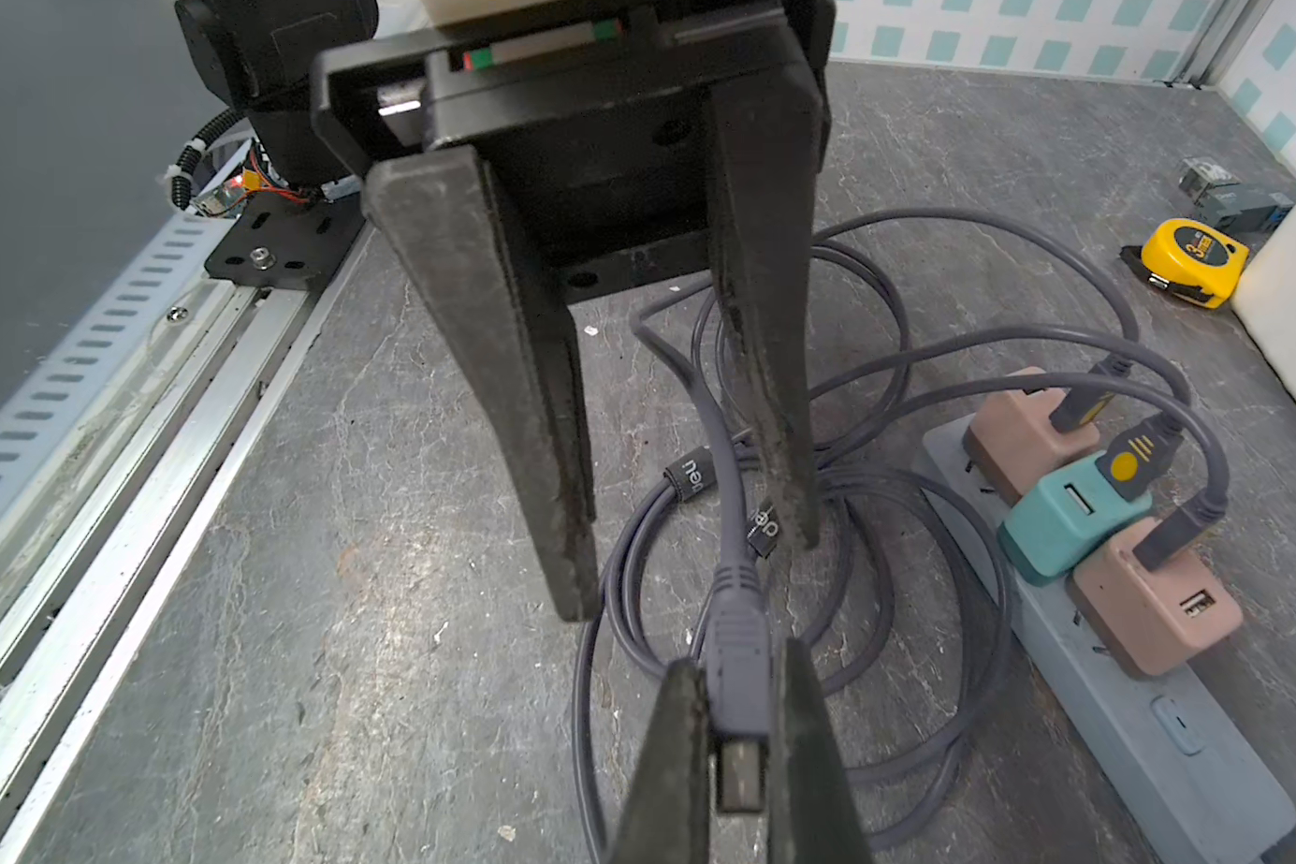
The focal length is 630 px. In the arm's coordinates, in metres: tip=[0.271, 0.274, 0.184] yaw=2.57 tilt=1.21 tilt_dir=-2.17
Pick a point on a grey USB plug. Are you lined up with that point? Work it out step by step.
Grey USB plug: pixel (736, 731)
Spot straight below the gripper: (726, 709)
Offset right in the image ≈ 0.001 m
Offset up in the image ≈ -0.005 m
Image right, in the arm's axes = (cos(yaw), sin(yaw)) = (cos(2.57), sin(2.57)) = (-0.841, 0.541)
Image up, in the arm's axes = (-sin(yaw), cos(yaw)) = (-0.541, -0.841)
Move = offset right * image right + offset up * image up = 0.001 * (-0.841, 0.541) + (-0.005) * (-0.541, -0.841) = (0.002, 0.005) m
Goal = tip + move = (0.271, 0.274) + (0.002, 0.005) = (0.273, 0.279) m
Length of the move = sqrt(0.002^2 + 0.005^2) = 0.005 m
Lined up (within 0.02 m)? 0.005 < 0.02, so yes
